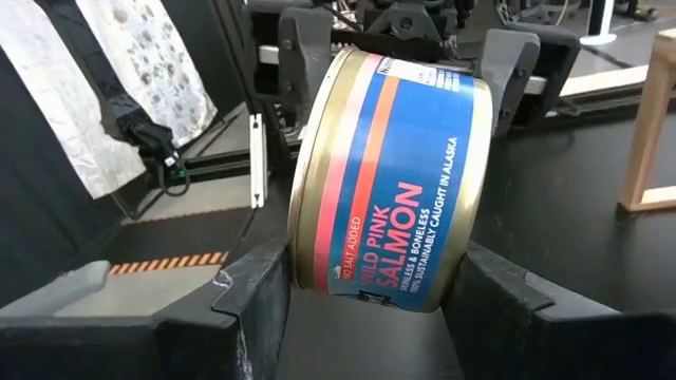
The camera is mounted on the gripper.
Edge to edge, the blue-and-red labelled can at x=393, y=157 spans five centimetres.
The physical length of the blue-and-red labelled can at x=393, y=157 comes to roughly seven centimetres.
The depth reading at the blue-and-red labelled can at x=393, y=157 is eight centimetres.
